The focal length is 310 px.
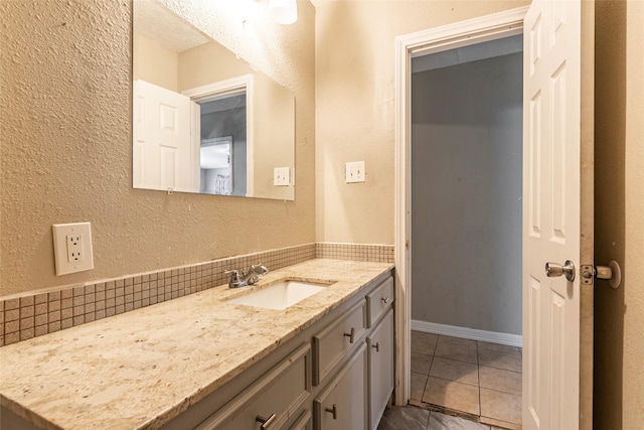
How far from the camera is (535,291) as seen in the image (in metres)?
1.34

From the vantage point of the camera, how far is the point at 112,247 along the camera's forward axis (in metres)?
0.91

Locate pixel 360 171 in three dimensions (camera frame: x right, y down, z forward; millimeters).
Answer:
(237, -264, 1891)

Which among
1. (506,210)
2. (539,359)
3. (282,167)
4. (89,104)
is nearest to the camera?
(89,104)

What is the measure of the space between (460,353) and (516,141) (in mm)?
1766

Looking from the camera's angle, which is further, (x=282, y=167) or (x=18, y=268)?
(x=282, y=167)

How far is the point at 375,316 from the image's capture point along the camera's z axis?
4.75 ft

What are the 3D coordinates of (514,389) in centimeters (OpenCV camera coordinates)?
(120, 108, 192)

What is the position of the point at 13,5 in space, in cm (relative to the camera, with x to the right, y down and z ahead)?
(-71, -48, 71)

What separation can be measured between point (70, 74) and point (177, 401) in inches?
33.6

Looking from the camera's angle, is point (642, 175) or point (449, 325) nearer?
point (642, 175)

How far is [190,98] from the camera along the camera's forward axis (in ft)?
3.87

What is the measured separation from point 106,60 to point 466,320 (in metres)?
2.95

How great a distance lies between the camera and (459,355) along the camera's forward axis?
7.79 ft

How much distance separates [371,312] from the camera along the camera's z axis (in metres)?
1.39

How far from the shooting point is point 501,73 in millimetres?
2586

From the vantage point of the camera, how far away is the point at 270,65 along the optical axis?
164cm

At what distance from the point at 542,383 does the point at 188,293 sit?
142cm

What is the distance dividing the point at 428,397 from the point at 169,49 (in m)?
2.18

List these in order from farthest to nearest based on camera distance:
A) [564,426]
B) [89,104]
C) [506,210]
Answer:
[506,210]
[564,426]
[89,104]

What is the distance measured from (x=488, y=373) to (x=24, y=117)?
265 cm

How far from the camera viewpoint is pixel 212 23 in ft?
4.17
